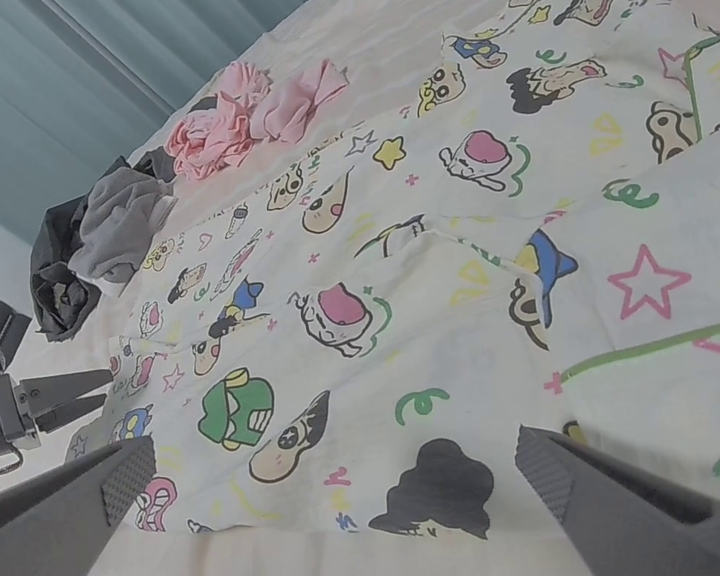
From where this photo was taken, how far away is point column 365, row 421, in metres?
Around 0.151m
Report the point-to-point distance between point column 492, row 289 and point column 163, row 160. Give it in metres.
Around 0.710m
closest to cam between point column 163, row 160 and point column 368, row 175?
Point column 368, row 175
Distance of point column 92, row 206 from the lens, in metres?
Around 0.532m
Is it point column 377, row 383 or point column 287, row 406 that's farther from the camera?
Point column 287, row 406
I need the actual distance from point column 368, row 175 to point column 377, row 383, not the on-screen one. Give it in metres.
Around 0.156m
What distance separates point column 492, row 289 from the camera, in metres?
Around 0.160m
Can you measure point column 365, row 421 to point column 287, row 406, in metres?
Around 0.061m
